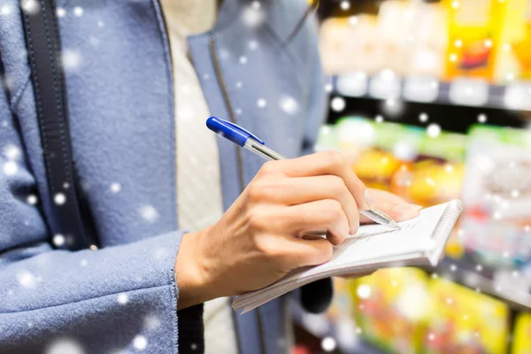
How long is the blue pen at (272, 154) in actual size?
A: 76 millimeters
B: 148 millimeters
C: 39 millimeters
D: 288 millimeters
B: 148 millimeters
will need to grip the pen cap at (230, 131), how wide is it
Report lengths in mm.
11 millimeters.
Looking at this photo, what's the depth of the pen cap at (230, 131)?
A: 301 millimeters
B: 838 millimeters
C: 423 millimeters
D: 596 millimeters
C: 423 millimeters
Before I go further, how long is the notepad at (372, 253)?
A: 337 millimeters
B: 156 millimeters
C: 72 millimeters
B: 156 millimeters
